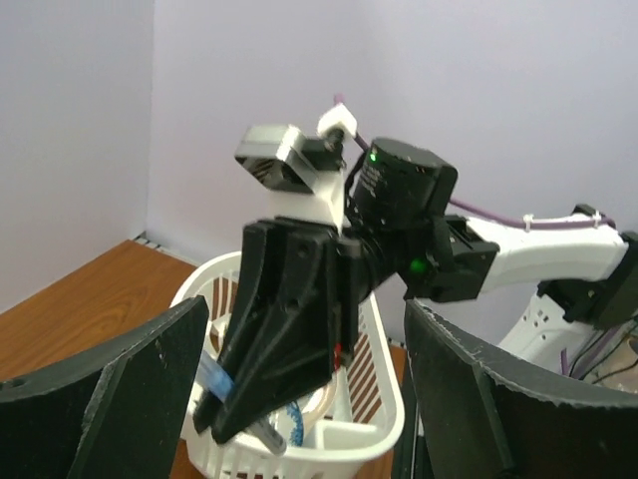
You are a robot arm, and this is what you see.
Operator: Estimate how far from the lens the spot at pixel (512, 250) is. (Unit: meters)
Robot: The spot at pixel (512, 250) sits about 0.358 meters away.
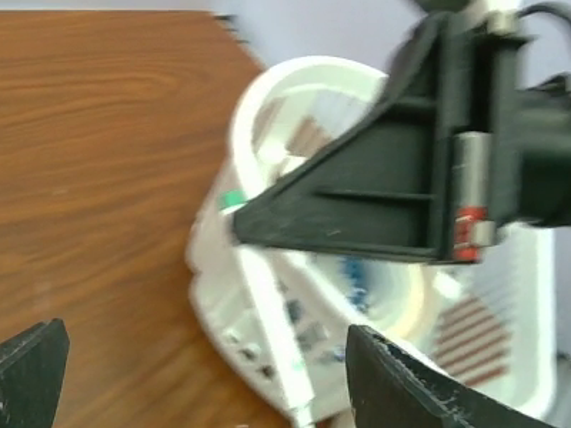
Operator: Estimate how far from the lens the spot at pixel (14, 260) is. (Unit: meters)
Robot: The spot at pixel (14, 260) sits about 0.437 meters away.
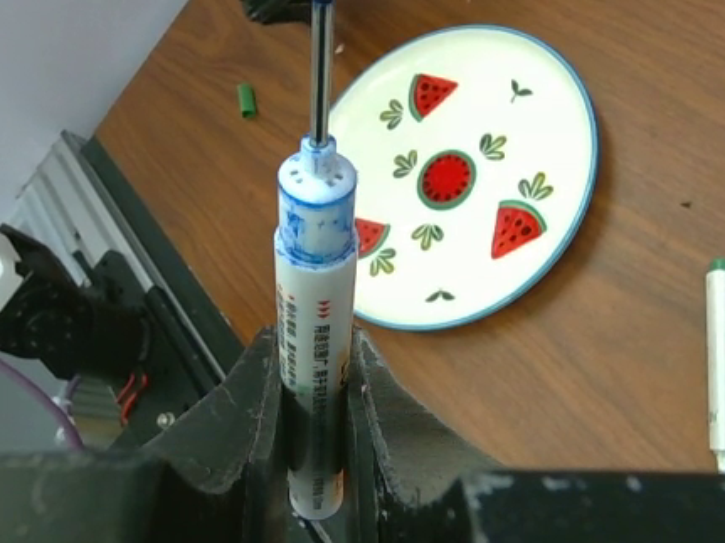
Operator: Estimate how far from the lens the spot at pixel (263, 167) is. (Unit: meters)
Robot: The spot at pixel (263, 167) sits about 0.535 meters away.
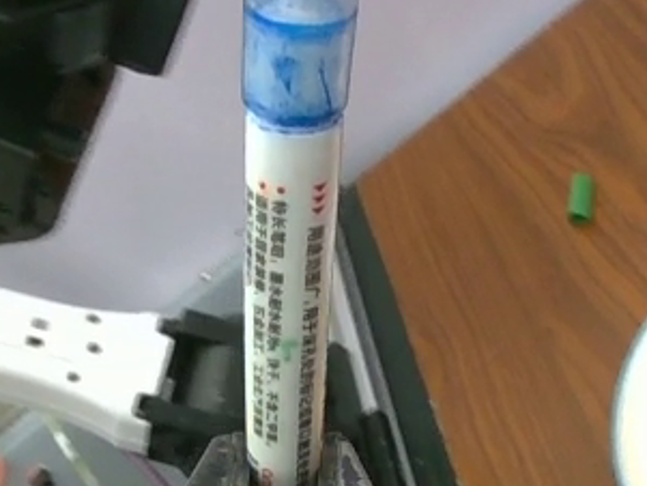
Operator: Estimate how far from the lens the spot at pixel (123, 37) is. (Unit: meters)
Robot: The spot at pixel (123, 37) sits about 0.245 meters away.
